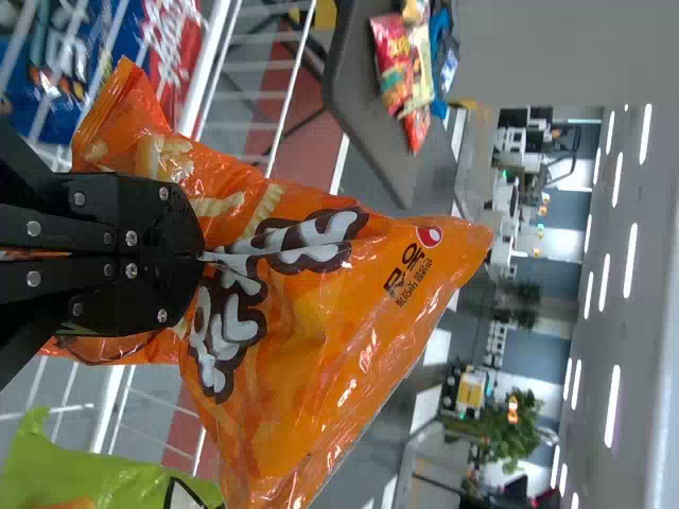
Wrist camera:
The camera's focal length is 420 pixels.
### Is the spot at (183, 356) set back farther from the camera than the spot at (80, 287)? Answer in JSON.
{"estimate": true}

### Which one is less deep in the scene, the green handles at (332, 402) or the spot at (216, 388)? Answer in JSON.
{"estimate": null}

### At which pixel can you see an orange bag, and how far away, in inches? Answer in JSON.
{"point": [318, 338], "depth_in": 5.9}

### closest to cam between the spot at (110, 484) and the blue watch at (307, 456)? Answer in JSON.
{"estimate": null}

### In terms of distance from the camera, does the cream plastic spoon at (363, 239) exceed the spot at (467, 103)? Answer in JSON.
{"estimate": null}

